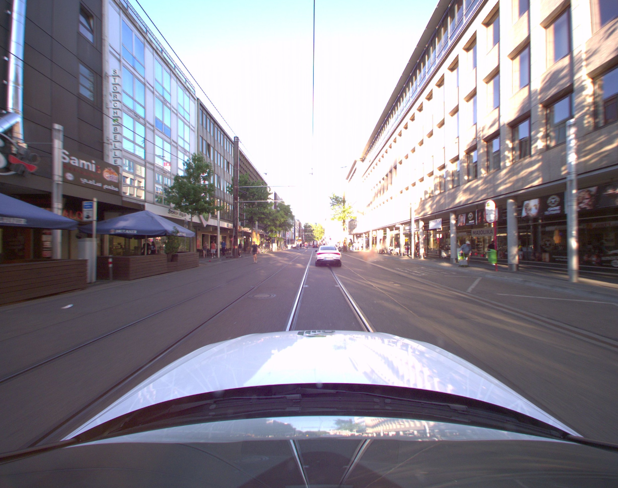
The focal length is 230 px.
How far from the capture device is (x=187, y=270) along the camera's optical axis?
13328 millimetres

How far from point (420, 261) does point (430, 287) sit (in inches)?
394

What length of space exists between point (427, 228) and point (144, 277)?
2397 centimetres

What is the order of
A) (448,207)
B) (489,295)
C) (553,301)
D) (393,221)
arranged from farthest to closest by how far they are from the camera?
(393,221), (448,207), (489,295), (553,301)

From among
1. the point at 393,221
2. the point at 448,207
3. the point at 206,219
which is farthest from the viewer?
the point at 393,221

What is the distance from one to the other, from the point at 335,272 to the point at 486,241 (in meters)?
22.3

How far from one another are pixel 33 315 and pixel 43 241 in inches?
372

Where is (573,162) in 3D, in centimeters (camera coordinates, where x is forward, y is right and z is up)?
(850, 955, 292)

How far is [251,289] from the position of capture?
8142 millimetres

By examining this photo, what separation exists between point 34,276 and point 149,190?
13966mm

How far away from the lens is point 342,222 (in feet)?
149

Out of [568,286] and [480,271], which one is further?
[480,271]

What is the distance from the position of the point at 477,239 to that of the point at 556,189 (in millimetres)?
12609

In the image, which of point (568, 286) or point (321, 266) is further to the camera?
point (321, 266)

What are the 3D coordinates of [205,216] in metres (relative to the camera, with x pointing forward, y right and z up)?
(21.39, -10.00, 2.35)

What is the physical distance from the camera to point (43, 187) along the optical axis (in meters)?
8.95

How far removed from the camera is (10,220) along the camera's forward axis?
6.02 metres

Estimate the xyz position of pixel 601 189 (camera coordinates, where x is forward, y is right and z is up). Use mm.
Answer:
(8201, 10223, 1858)

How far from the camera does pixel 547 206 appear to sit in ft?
33.4

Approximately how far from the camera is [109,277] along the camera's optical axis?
9230 millimetres

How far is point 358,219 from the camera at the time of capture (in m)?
47.9

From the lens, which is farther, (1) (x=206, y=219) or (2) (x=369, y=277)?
(1) (x=206, y=219)

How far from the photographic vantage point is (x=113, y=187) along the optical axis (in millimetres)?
12050
